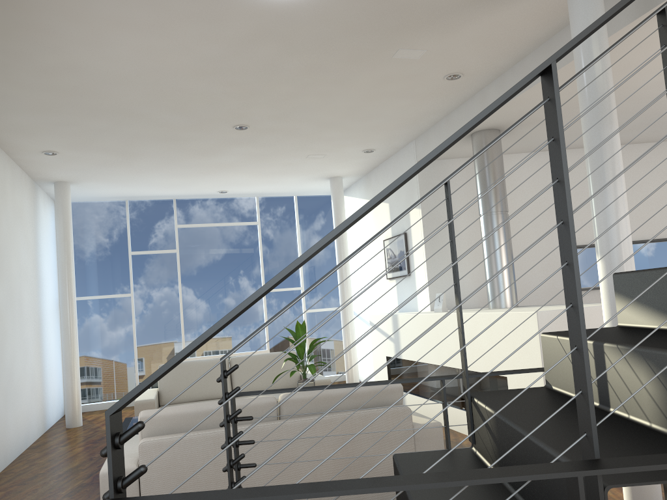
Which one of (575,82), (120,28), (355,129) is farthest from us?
(355,129)

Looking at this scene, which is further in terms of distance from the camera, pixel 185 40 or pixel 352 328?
pixel 352 328

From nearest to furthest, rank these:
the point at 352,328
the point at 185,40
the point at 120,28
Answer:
the point at 120,28
the point at 185,40
the point at 352,328

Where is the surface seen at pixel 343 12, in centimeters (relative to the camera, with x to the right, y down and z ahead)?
(5, -125, 286)

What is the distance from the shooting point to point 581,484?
81 centimetres

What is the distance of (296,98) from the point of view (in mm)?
3975

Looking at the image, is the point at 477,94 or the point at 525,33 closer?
the point at 525,33

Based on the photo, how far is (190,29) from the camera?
2.90 meters

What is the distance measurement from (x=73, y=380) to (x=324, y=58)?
4.05 m

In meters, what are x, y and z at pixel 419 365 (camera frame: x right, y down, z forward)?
(0.70, 0.82, 4.73)

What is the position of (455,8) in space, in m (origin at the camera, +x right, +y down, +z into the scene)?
(0.61, -1.29, 2.91)

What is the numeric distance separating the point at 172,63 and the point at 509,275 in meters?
2.73

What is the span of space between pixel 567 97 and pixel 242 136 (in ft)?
8.09

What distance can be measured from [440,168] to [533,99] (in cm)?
150

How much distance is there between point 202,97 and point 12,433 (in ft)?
9.51

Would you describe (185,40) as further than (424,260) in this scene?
No

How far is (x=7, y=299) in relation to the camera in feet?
14.6

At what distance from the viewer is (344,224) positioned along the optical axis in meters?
0.90

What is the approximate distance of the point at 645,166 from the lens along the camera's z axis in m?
5.21

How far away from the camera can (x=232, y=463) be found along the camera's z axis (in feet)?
5.70

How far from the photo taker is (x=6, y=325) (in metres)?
4.39

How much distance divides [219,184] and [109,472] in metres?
5.74

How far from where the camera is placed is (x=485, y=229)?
436 centimetres
